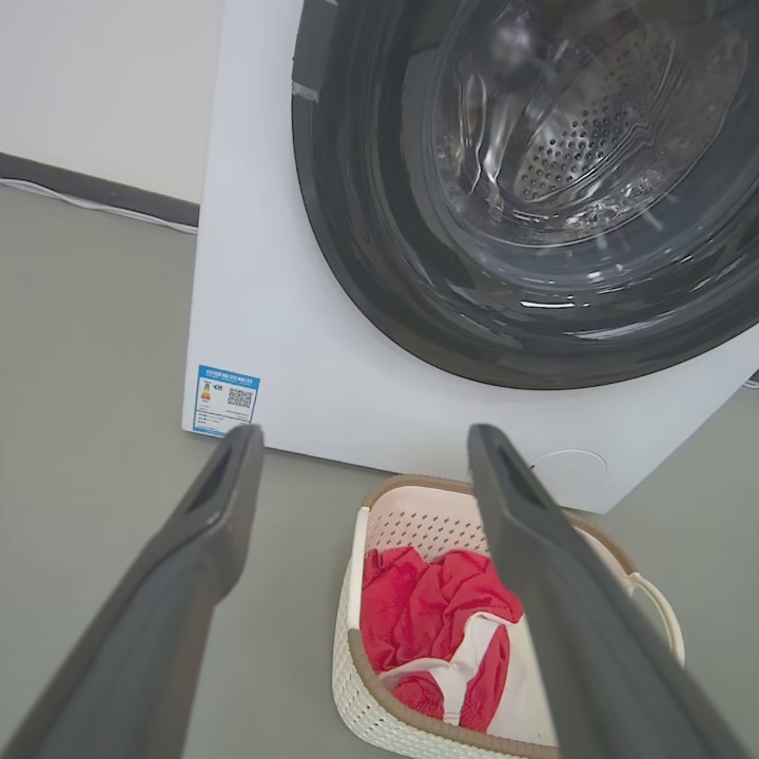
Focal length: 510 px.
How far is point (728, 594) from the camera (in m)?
0.705
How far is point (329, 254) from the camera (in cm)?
43.2
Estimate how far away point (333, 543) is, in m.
0.591
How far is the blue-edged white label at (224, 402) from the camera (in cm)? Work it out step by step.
Physical size ≈ 6.5 cm
Opposite edges: (196, 398), (253, 408)
Size in the image = sqrt((253 - 196)^2 + (408 - 398)^2) = 58 px
Distance = focal length * physical size / size in the image = 510 * 6.5 / 58 = 57.2 cm
